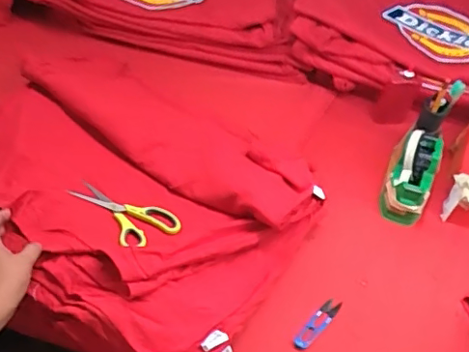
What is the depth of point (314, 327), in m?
0.769
